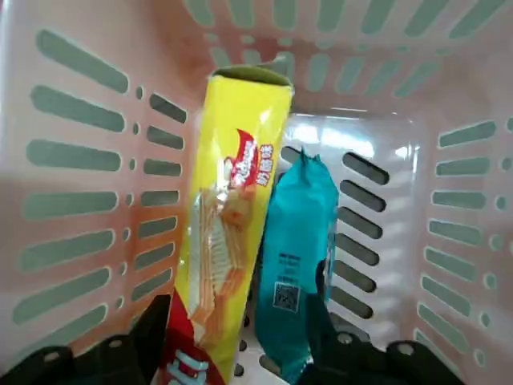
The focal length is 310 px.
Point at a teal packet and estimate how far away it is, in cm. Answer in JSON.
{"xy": [296, 265], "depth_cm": 16.1}
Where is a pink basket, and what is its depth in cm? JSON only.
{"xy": [73, 160], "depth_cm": 10.4}
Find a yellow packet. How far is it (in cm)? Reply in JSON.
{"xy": [228, 233], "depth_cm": 11.6}
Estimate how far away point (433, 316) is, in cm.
17.1
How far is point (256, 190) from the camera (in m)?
0.116
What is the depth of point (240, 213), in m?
0.116
